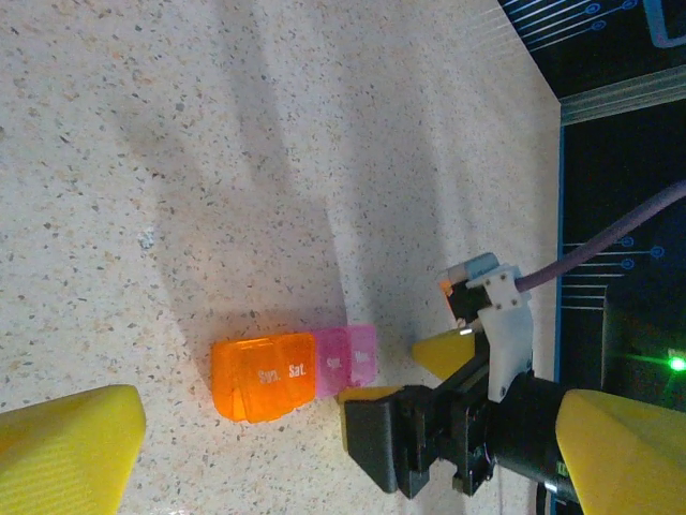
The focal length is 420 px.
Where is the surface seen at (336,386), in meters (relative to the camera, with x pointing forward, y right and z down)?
(0.269, -0.004, 0.084)

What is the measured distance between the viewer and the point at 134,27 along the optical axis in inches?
7.83

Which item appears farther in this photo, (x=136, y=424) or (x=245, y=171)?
(x=245, y=171)

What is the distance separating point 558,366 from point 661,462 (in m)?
0.705

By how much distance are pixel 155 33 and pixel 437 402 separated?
0.790 ft

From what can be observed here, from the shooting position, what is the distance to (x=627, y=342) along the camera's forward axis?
0.555ft

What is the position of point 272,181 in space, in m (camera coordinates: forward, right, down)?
(0.257, -0.043, -0.046)

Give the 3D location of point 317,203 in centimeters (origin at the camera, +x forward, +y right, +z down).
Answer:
(28.5, -1.7, -3.6)

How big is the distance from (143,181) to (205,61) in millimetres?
78

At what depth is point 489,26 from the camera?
51.7 centimetres

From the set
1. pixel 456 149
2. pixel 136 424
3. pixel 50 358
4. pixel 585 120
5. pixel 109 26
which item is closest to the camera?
pixel 136 424

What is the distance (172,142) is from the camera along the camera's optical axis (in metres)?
0.211

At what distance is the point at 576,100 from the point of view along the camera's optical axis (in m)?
0.740

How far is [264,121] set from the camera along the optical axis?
254 millimetres

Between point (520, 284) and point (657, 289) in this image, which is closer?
point (657, 289)

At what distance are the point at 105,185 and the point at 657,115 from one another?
81.9 centimetres

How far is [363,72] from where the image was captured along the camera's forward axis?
0.329 metres

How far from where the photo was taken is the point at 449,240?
0.419 metres

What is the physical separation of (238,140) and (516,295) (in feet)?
0.582

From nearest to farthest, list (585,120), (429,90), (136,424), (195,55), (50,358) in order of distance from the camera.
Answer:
1. (136,424)
2. (50,358)
3. (195,55)
4. (429,90)
5. (585,120)

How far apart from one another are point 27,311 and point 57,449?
12.5 centimetres

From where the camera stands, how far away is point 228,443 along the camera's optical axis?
22.7cm
